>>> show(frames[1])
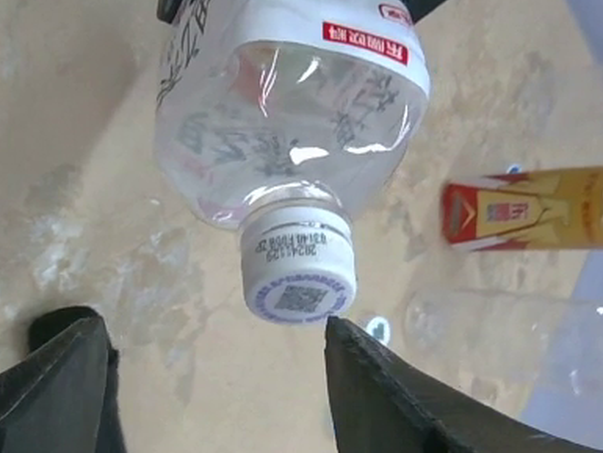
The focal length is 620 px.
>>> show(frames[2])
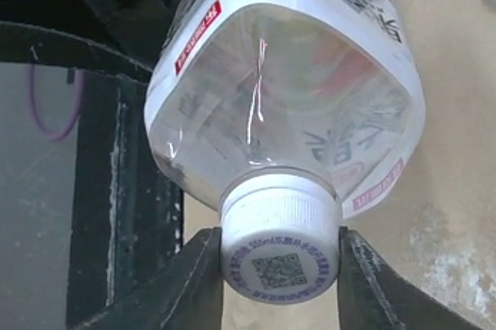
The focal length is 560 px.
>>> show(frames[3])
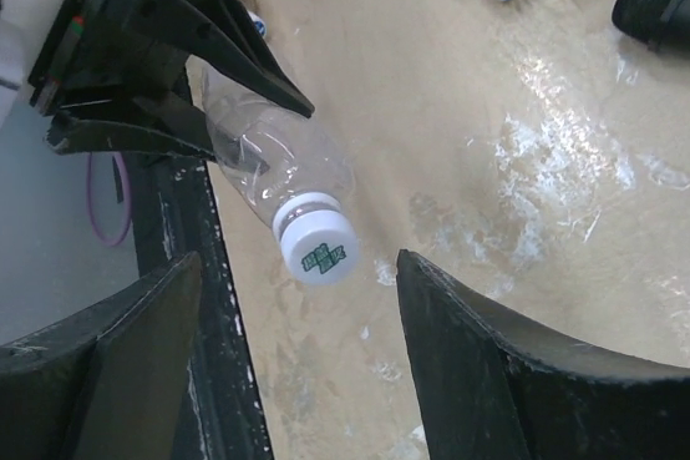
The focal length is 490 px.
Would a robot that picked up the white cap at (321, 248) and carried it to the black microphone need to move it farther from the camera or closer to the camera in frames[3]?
farther
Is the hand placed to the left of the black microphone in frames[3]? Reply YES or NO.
YES
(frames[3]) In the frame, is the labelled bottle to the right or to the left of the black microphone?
left
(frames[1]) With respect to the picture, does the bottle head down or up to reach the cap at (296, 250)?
down
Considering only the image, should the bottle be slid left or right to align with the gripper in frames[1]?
left
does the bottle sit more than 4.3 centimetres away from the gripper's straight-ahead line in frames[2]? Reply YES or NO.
NO
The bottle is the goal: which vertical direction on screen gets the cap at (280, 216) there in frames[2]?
up
